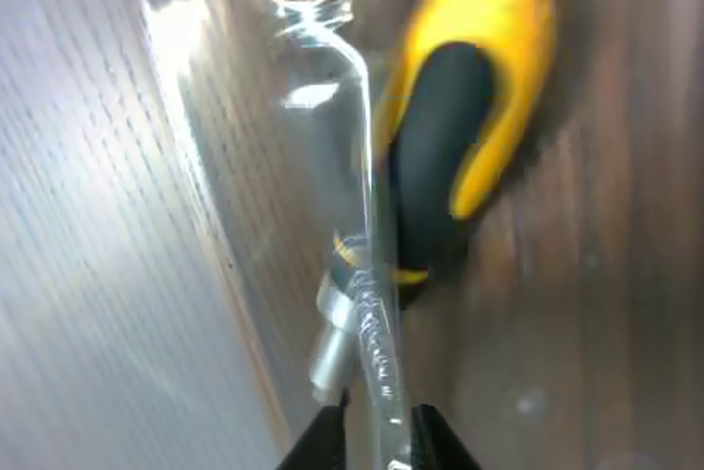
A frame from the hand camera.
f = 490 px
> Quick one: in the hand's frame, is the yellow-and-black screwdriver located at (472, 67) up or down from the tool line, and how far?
2.6 inches up
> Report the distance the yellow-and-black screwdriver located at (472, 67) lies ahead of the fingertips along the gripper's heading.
1.2 inches
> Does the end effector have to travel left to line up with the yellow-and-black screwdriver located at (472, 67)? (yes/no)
no
